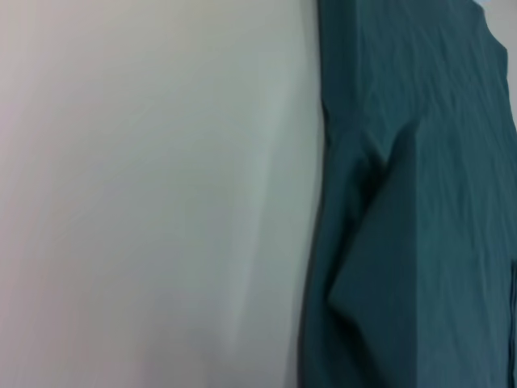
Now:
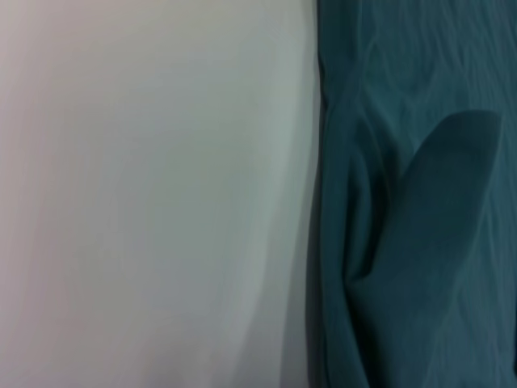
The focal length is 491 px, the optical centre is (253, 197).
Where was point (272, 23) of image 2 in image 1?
[283, 74]
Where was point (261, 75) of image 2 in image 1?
[273, 119]
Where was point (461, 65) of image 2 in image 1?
[453, 110]
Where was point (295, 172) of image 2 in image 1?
[302, 205]
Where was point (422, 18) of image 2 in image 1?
[417, 67]
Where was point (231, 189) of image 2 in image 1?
[247, 218]
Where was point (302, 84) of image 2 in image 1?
[309, 127]
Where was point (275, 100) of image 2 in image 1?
[285, 141]
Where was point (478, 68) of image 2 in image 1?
[470, 112]
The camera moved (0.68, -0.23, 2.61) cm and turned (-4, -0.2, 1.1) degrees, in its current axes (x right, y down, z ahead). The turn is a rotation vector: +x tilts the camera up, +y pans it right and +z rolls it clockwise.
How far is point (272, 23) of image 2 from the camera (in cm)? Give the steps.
Match in image 1: (283, 74)
Lens distortion: small
With the camera's turn undone = (283, 74) rotated by (4, 0.2, -1.1) degrees = (283, 36)
Parallax in y = 36 - 23 = 13 px
Pixels from centre = 36 - 197 = -161 px
Depth = (focal length * move down - pixels from centre * move ahead) / parallax = (491 * (-0.23) - (-161) * 2.61) / 13 = (-112.93 - (-420.21)) / 13 = 307.28 / 13 = 23.6 cm
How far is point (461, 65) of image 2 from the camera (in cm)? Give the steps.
Match in image 1: (453, 110)
Lens distortion: small
With the camera's turn undone = (453, 110) rotated by (4, 0.2, -1.1) degrees = (456, 70)
Parallax in x = 456 - 461 = -5 px, too small to triangulate
Depth by eye ~ 46.0 cm
